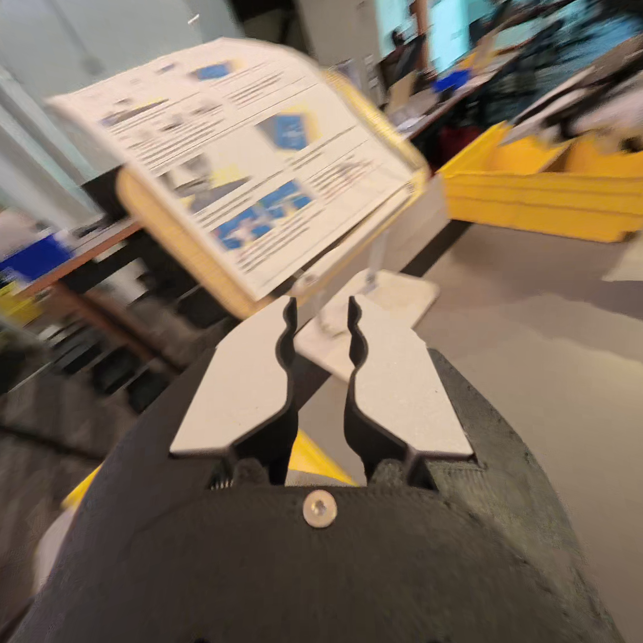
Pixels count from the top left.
> The surface at (114, 100) vs the surface at (99, 323): is the first one nearer the camera? Return a boolean.
true
> The surface at (408, 501) vs the surface at (177, 7): is the first one nearer the camera? Return a boolean.
true
> The surface at (516, 114) vs the surface at (542, 74): is the first one nearer the camera? Return a boolean.
true
> camera to the surface at (124, 335) distance pls
1.63 meters from the camera.
> Between the surface at (177, 7) and the surface at (408, 501), how far is it?
About 5.22 meters.
